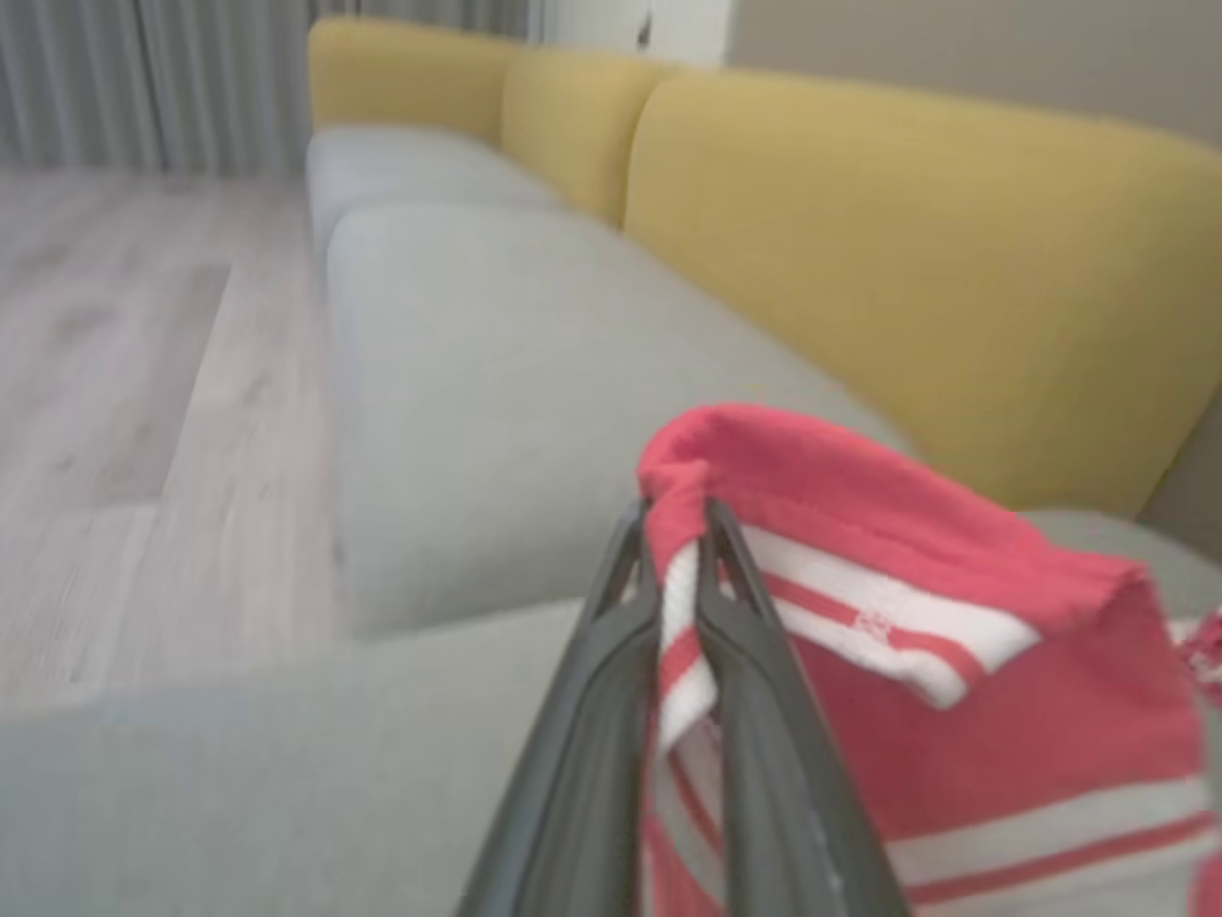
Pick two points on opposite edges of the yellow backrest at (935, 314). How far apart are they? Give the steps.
Actual span ≈ 41.6 cm
Opposite edges: (915, 444), (970, 100)
Apparent span = √((970 - 915)² + (444 - 100)²) = 348 px
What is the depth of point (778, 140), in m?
0.972
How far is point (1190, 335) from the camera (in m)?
0.634
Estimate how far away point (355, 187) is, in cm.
141.1
